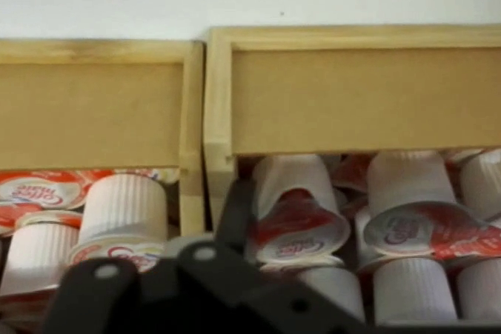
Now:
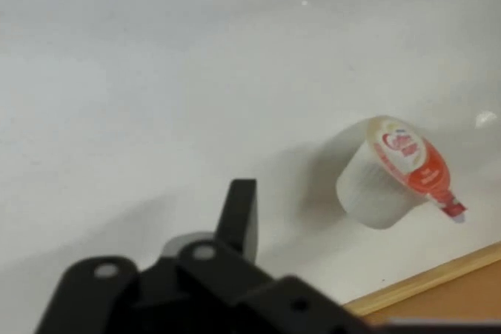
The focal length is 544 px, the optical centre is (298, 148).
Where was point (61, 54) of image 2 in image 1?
out of view
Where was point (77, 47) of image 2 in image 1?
out of view
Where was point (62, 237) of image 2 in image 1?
out of view
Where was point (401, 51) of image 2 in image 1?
out of view
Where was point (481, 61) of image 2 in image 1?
out of view
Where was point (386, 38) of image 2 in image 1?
out of view
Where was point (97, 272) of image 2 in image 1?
on the gripper
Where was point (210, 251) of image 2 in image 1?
on the gripper
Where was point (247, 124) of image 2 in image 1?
out of view
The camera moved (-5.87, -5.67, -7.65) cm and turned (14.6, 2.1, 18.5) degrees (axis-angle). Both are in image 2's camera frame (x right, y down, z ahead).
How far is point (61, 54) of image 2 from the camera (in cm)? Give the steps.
Match in image 1: out of view, so can't triangulate
Estimated depth ≈ 14.5 cm
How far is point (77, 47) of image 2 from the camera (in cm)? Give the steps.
Match in image 1: out of view, so can't triangulate
Estimated depth ≈ 14.6 cm
